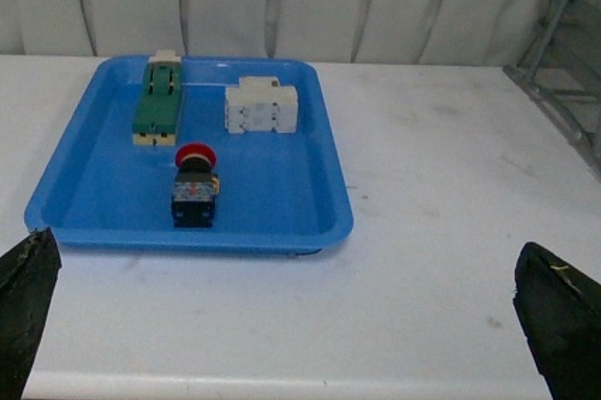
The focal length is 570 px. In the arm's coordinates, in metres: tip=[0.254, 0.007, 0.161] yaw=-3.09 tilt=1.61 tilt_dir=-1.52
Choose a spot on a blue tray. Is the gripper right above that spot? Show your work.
Blue tray: pixel (283, 211)
Spot straight below the gripper: below the picture
Error right in the picture ≈ 0.049 m
Error up in the picture ≈ 0.329 m
Picture right, in the arm's axes = (cos(yaw), sin(yaw)) = (cos(-3.09), sin(-3.09)) = (-0.999, -0.052)
Picture up, in the arm's axes = (-sin(yaw), cos(yaw)) = (0.052, -0.999)
Move = error right × picture right + error up × picture up = 0.049 × (-0.999, -0.052) + 0.329 × (0.052, -0.999) = (-0.032, -0.331) m
New position = tip + move = (0.254, 0.007) + (-0.032, -0.331) = (0.222, -0.324) m
Distance to move = √((-0.032)² + (-0.331)²) = 0.333 m
Lined up (within 0.02 m)? 0.333 ≥ 0.02, so no
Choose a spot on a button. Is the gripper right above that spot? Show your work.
Button: pixel (194, 184)
Spot straight below the gripper: below the picture
Error right in the picture ≈ -0.030 m
Error up in the picture ≈ 0.317 m
Picture right, in the arm's axes = (cos(yaw), sin(yaw)) = (cos(-3.09), sin(-3.09)) = (-0.999, -0.052)
Picture up, in the arm's axes = (-sin(yaw), cos(yaw)) = (0.052, -0.999)
Move = error right × picture right + error up × picture up = -0.030 × (-0.999, -0.052) + 0.317 × (0.052, -0.999) = (0.046, -0.315) m
New position = tip + move = (0.254, 0.007) + (0.046, -0.315) = (0.300, -0.308) m
Distance to move = √(0.046² + (-0.315)²) = 0.318 m
Lined up (within 0.02 m)? 0.318 ≥ 0.02, so no
